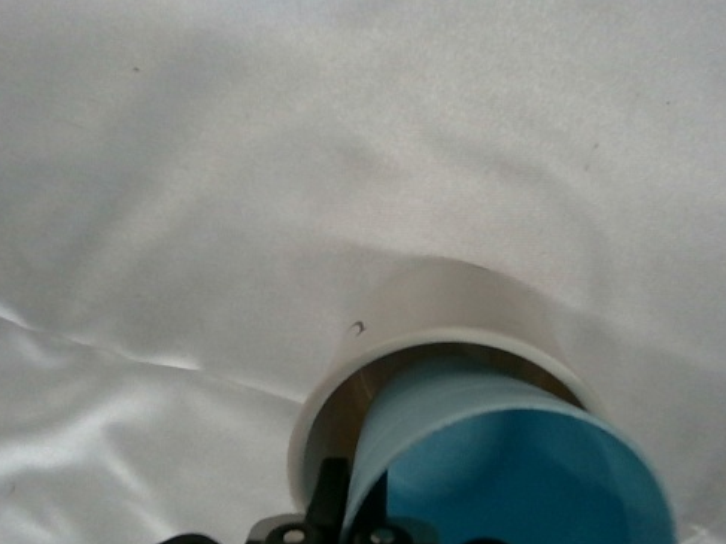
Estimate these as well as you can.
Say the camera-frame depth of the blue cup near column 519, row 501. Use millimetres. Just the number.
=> 190
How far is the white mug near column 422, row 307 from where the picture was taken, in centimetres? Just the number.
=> 20.0
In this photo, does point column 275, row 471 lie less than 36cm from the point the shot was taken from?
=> yes
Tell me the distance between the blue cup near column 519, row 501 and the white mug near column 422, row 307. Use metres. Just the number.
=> 0.073
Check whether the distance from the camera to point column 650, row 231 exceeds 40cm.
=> no
